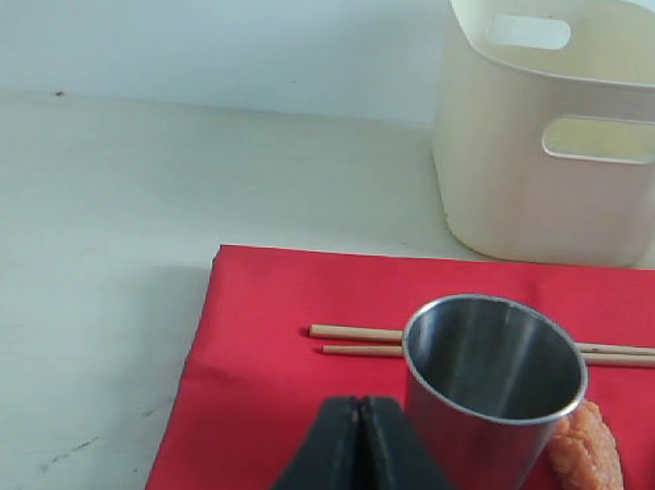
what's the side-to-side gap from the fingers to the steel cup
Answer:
right 6.5 cm
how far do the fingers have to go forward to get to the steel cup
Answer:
around 17.8 cm
